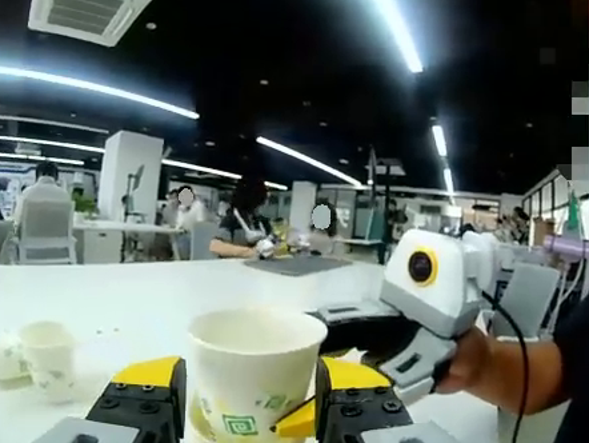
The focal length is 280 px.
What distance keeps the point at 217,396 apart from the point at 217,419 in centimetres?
1.6

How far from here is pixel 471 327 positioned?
187mm

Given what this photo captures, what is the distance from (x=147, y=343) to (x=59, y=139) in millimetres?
6206

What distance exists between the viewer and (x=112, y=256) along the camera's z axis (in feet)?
8.15

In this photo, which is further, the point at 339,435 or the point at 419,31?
the point at 419,31

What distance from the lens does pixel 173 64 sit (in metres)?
2.66

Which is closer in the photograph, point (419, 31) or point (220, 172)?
point (419, 31)

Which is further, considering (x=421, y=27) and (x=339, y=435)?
(x=421, y=27)

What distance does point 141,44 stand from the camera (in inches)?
85.58

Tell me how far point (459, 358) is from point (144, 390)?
218mm

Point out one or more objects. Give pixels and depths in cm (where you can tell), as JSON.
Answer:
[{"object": "crumpled cup", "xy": [7, 356]}, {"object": "top cup", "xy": [251, 366], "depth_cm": 10.4}]

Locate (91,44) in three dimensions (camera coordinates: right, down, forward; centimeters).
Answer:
(-203.2, -191.9, 194.5)

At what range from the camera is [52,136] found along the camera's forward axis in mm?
4015

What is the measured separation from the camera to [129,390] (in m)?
0.07

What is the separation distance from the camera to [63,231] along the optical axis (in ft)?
5.61

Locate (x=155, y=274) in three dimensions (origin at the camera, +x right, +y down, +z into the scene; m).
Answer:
(-0.477, 0.181, 0.877)

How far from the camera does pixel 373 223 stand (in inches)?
80.42

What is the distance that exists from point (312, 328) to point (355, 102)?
12.554 ft
